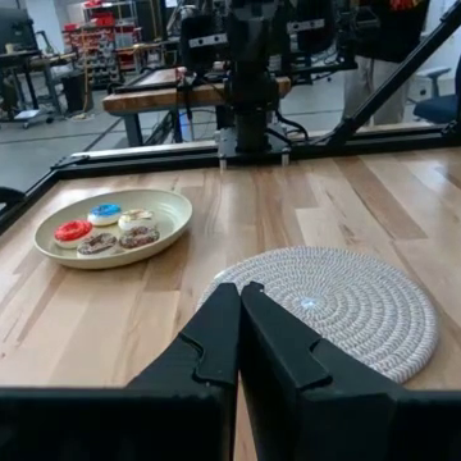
Question: Relative to the hand, does the donut at x=141, y=236 fall on the left or right?
Answer: left

Question: Ignoring left-right and up-down, how far ahead of the fingers along the approach axis is the donut at x=141, y=236? (in cm) Round it. Digits only.
Answer: 38

